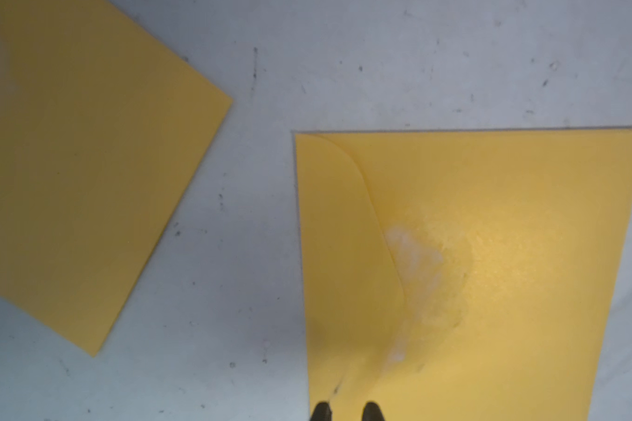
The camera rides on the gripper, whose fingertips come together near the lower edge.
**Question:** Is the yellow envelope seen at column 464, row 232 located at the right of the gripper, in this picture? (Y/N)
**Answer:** Y

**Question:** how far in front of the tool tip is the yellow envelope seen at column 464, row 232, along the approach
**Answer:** Around 35mm forward.

